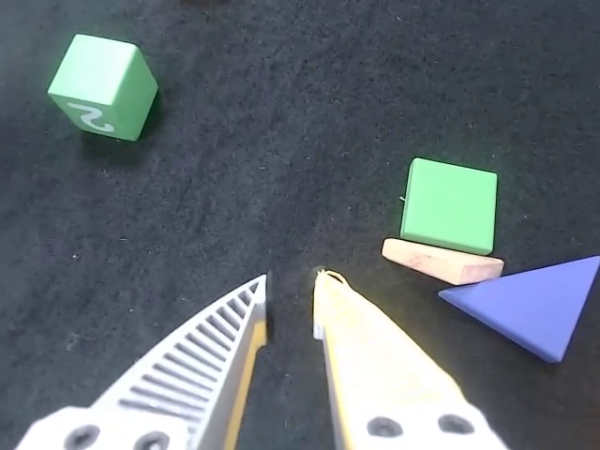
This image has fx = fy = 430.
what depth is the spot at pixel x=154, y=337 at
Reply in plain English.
In this image, the depth of the spot at pixel x=154, y=337 is roughly 6.4 inches.
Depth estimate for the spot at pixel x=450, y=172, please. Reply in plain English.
The camera sees the spot at pixel x=450, y=172 at a depth of 6.9 inches.
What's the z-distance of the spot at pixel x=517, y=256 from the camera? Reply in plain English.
The spot at pixel x=517, y=256 appears at a camera distance of 6.7 inches.
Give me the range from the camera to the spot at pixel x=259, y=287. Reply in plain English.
From the lens, the spot at pixel x=259, y=287 is about 4.9 inches away.
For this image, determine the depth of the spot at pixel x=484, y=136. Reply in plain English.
The camera is separated from the spot at pixel x=484, y=136 by 7.4 inches.
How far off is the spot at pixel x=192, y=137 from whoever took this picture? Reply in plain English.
Along the camera's viewing axis, the spot at pixel x=192, y=137 is 7.4 inches out.
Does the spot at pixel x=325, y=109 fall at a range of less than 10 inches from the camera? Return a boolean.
true
